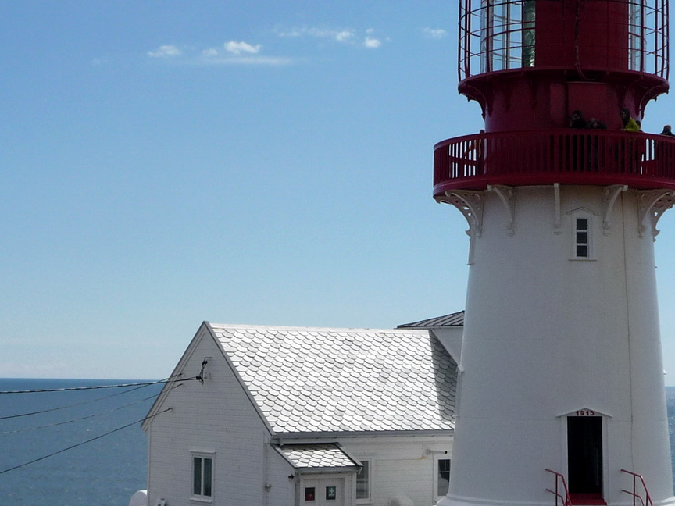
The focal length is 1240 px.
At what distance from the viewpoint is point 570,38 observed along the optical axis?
24.3 metres

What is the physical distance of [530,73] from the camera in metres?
24.4

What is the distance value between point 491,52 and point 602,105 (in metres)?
2.51

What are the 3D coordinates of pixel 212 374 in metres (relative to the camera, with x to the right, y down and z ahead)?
(-2.99, 2.93, 29.95)

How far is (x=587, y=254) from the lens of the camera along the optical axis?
24.3 metres

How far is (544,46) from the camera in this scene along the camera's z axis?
959 inches

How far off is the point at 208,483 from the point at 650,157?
13123 millimetres

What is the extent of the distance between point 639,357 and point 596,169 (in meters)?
3.96

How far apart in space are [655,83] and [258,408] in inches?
441

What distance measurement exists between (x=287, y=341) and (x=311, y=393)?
2.34 metres

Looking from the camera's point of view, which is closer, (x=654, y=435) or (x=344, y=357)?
(x=654, y=435)

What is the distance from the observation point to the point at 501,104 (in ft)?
81.8

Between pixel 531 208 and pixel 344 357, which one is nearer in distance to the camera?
pixel 531 208

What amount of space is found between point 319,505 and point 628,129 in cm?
1059

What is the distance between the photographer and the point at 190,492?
3034 cm

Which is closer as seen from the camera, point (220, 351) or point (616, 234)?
point (616, 234)

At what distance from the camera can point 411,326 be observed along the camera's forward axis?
3556 centimetres

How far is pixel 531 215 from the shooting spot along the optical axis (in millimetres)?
24471

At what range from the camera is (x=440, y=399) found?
1240 inches

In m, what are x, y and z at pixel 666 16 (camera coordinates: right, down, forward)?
(6.70, -4.82, 25.00)

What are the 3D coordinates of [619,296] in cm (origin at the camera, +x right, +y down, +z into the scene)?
(564, 86, 2444)
